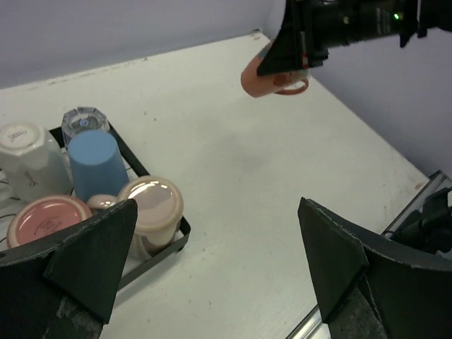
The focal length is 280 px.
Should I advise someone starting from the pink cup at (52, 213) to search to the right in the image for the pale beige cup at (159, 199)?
yes
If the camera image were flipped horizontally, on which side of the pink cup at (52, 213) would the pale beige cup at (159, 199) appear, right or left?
left
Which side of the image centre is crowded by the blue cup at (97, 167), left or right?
left
